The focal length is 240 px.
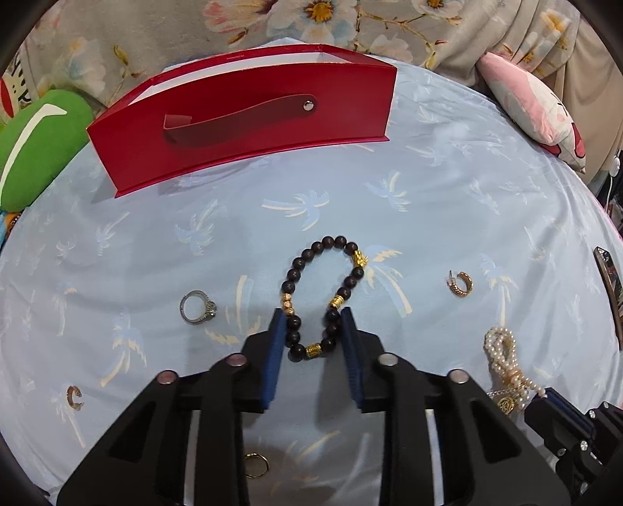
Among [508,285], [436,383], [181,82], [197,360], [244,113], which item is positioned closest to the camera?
[436,383]

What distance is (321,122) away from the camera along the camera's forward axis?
0.716ft

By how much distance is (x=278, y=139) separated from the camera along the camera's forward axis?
22.1 centimetres

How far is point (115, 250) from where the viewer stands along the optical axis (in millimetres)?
155

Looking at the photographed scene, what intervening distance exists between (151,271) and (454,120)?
1.529 ft

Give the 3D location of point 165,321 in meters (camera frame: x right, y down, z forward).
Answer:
(-0.090, 0.042, 0.123)

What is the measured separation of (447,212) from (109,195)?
35.7 centimetres

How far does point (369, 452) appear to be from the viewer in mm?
84

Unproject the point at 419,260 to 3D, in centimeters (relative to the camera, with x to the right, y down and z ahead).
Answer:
(7.3, 0.5, 15.2)

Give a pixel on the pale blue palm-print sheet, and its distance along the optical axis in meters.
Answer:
(447, 202), 0.188 meters

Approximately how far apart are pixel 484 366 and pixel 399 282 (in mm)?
80

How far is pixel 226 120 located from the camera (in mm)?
164

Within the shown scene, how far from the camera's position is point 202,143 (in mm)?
178

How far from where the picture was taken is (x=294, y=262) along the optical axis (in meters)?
0.146

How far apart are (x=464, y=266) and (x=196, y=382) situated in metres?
0.174

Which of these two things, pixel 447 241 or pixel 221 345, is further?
pixel 447 241

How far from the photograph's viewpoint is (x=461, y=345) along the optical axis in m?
0.115

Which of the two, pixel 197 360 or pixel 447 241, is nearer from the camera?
pixel 197 360
